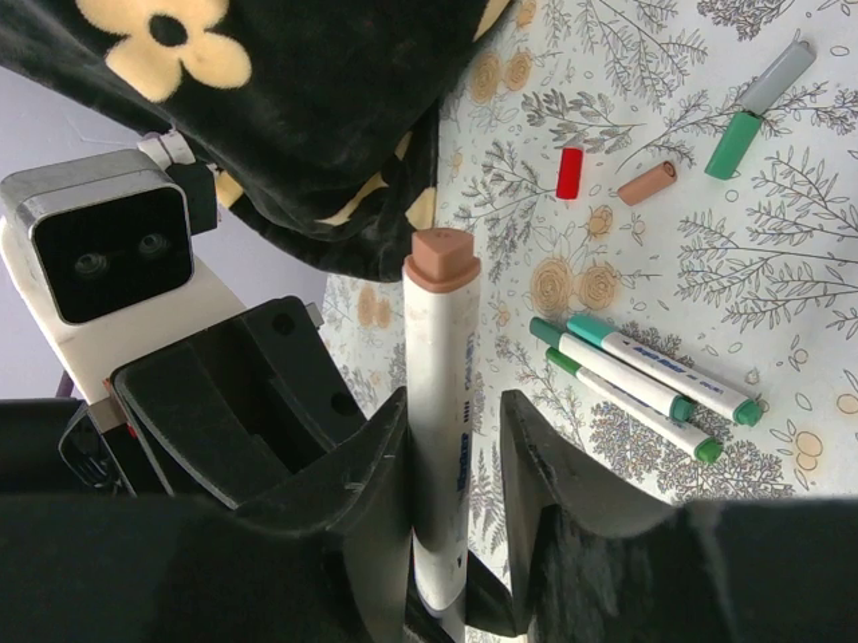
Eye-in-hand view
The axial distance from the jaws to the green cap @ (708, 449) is 51 millimeters.
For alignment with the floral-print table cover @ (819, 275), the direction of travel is right.
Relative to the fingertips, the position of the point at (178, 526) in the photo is lower.
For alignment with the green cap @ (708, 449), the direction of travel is right.
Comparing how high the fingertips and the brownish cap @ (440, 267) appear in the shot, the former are lower.
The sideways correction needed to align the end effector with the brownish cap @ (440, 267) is 3 millimeters left.
